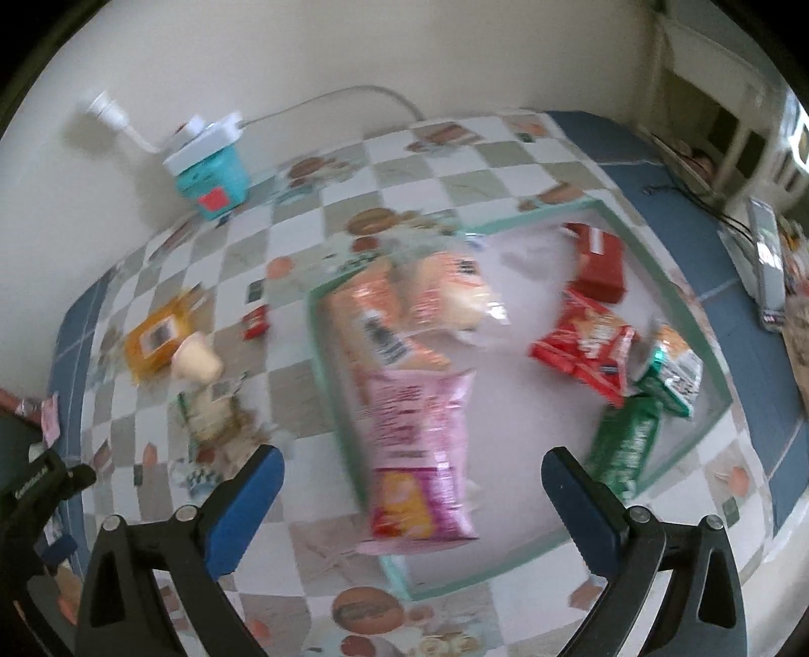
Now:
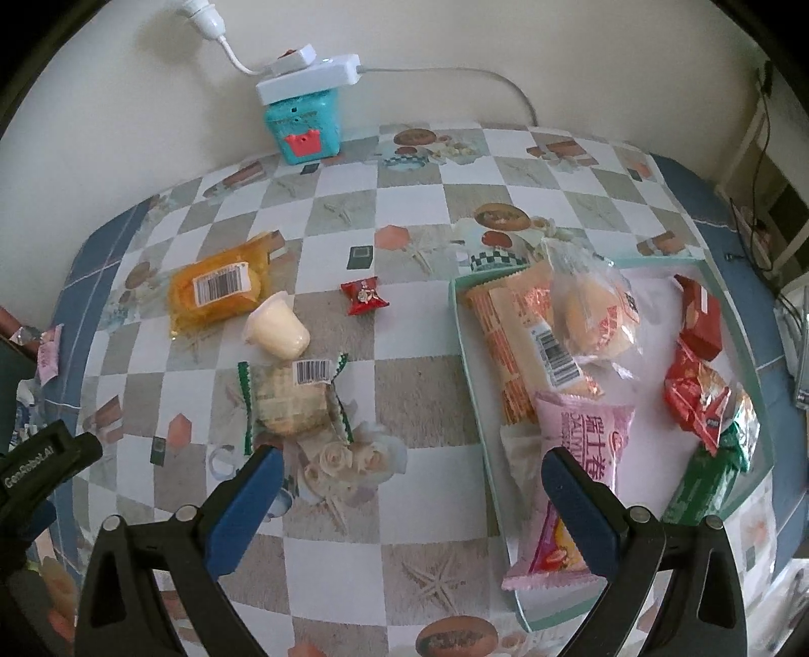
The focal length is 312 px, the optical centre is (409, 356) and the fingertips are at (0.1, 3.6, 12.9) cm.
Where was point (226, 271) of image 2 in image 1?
[160, 325]
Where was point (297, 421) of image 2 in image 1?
[214, 429]
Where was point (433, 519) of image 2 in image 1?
[322, 497]
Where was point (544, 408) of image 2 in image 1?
[371, 386]
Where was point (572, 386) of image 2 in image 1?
[406, 361]
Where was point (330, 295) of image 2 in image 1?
[236, 327]
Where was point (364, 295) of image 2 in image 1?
[252, 322]
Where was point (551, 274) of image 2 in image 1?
[390, 263]
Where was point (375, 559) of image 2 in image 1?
[284, 537]
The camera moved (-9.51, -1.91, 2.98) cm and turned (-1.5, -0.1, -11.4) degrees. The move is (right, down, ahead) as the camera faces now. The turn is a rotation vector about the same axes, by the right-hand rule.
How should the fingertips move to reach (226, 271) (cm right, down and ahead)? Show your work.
Match in image 1: (160, 325)
Lens distortion: too large to triangulate
Depth: about 20.4 cm
Right of the camera: about -14.2 cm
Down from the camera: about -6.6 cm
From the fingertips = (right, down, depth) - fingertips = (-14.2, -6.6, 20.4) - (0.1, 3.6, 12.9) = (-14.3, -10.2, 7.5) cm
If I closed now, would that point be between the fingertips? no
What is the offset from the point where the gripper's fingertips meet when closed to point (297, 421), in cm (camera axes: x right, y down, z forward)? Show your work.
Match in image 1: (214, 429)
Lens distortion: too large to triangulate
Depth: about 18.0 cm
Right of the camera: about -6.9 cm
Down from the camera: about 4.0 cm
From the fingertips = (right, down, depth) - fingertips = (-6.9, 4.0, 18.0) - (0.1, 3.6, 12.9) = (-7.0, 0.4, 5.1) cm
If I closed now, would that point be between the fingertips? no
